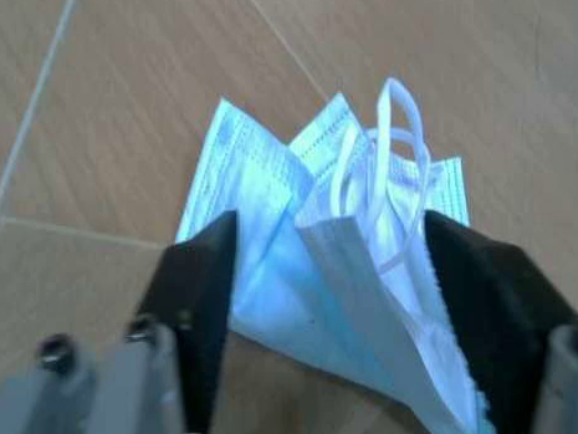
Say the depth of the spot at x=289, y=71. Reply in plain English.
About 20.4 centimetres from the camera.
Say the depth of the spot at x=16, y=266. Reply in plain English.
About 17.3 centimetres from the camera.
Say the depth of the spot at x=334, y=18. Reply in plain English.
About 21.5 centimetres from the camera.
Say the depth of the spot at x=520, y=108. Reply in plain English.
About 19.6 centimetres from the camera.
Say the depth of the spot at x=487, y=323. Reply in plain English.
About 9.6 centimetres from the camera.
